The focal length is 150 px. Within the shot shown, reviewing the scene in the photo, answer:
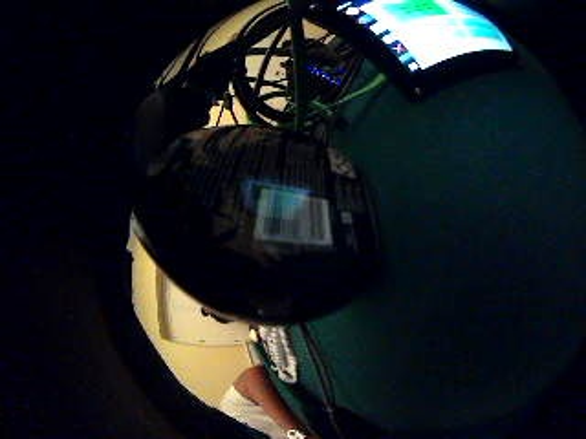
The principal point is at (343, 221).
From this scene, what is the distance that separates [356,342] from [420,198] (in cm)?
12.6

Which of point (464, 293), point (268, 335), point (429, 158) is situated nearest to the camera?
point (464, 293)

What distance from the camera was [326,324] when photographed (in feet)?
0.44

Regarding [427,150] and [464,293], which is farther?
[427,150]

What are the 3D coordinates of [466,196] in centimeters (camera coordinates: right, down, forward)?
(6.6, -1.3, 6.3)

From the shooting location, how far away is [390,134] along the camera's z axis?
0.11 m

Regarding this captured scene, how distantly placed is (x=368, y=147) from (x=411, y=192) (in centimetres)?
6.4

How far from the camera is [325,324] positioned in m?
0.14

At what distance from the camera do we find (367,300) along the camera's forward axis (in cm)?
10.3

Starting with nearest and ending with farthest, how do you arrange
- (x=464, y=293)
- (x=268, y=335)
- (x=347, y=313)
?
1. (x=464, y=293)
2. (x=347, y=313)
3. (x=268, y=335)

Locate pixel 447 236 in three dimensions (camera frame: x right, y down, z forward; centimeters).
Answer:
(5.7, 0.9, 6.9)

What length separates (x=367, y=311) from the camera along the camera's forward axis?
0.10 metres

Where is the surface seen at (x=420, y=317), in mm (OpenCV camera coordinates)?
(46, 58, 70)

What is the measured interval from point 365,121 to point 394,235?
0.12 meters

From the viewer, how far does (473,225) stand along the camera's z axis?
2.28 inches

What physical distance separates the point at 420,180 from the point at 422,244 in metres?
0.04

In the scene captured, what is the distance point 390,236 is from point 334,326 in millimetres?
107

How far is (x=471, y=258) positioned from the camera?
0.185 ft

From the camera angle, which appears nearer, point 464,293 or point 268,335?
point 464,293

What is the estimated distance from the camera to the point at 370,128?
125mm

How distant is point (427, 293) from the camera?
0.234 feet

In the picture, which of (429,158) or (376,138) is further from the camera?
(376,138)

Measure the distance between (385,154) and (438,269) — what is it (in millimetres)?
93
